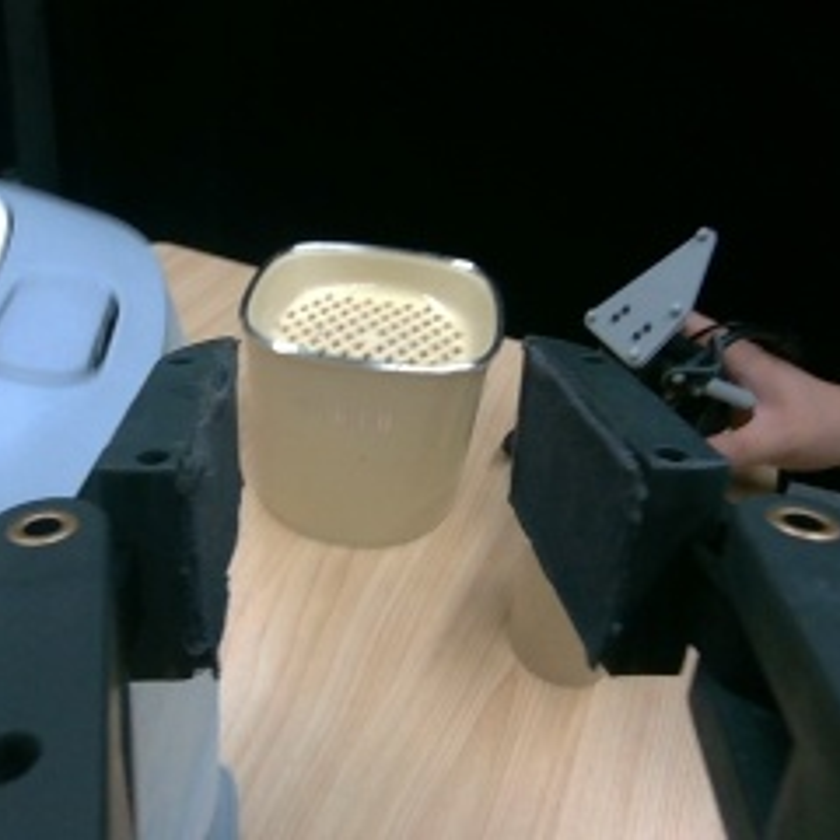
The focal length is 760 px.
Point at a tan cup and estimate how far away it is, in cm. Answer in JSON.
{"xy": [372, 323], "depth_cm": 46.3}
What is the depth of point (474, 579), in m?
0.439
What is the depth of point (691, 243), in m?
0.430
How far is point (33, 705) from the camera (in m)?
0.053
